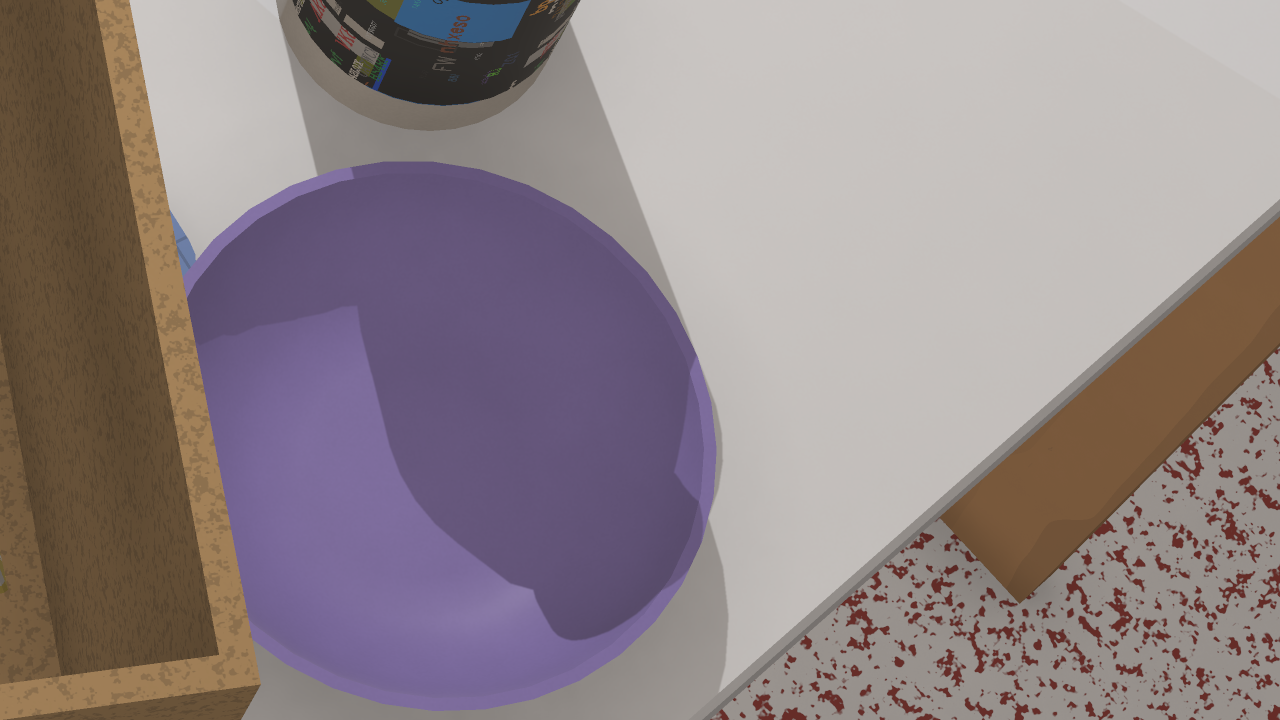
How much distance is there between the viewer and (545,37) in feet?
3.667

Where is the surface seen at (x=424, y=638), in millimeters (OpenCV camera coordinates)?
(-49, 63, 1093)

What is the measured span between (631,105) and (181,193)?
113mm

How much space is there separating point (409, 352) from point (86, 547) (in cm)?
12.1

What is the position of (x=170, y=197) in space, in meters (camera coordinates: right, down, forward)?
(-0.109, -0.038, 1.124)

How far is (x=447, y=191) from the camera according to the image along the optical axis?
111.4cm

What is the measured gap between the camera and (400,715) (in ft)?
3.584

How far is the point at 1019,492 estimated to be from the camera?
199.4 cm

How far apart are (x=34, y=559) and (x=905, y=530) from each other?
207 millimetres

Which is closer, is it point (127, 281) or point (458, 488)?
point (127, 281)

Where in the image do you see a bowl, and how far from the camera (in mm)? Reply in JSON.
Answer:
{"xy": [447, 434], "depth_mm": 1115}

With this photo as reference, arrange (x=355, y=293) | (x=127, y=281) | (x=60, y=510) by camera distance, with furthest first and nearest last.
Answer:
(x=355, y=293)
(x=60, y=510)
(x=127, y=281)

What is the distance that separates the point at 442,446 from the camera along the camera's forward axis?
1.114m

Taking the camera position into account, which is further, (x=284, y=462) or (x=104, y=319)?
(x=284, y=462)

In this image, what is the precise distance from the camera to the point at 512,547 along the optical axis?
43.67 inches

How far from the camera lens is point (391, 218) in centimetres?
111.6

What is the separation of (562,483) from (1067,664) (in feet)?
3.147

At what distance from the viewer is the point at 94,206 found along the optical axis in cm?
97.5
